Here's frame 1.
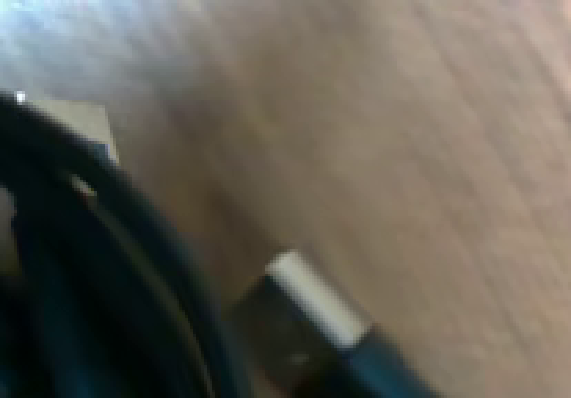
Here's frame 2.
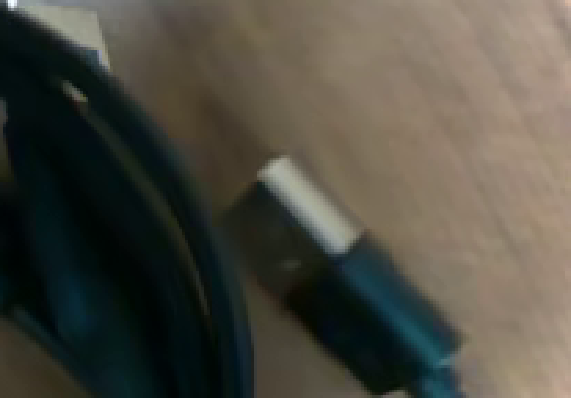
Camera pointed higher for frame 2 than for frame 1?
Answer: no
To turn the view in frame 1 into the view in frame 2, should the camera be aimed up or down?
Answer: down
